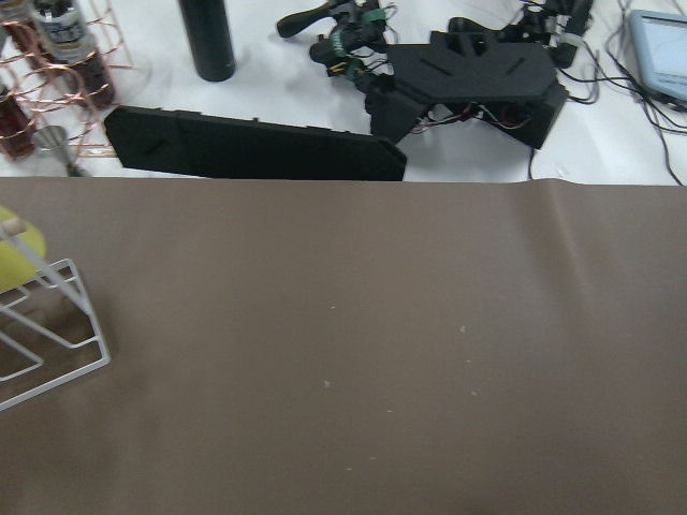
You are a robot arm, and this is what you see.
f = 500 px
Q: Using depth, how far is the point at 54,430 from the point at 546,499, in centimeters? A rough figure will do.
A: 48 cm
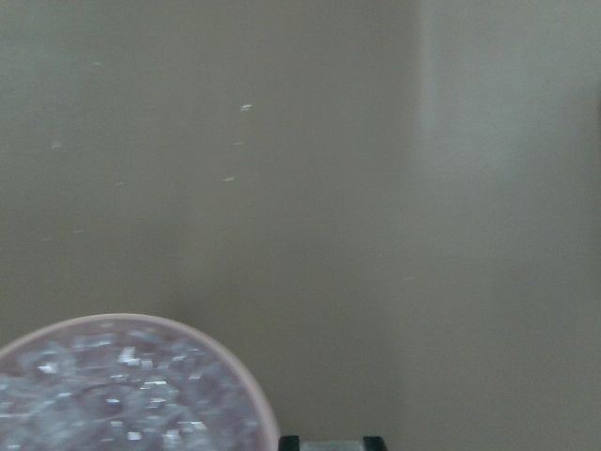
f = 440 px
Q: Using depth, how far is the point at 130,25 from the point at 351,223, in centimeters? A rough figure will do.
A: 29 cm
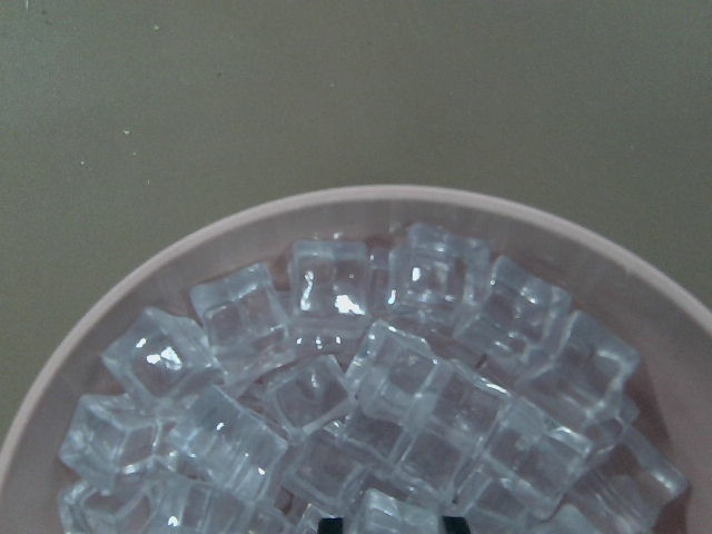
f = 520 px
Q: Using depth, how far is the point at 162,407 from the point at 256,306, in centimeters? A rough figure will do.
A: 4 cm
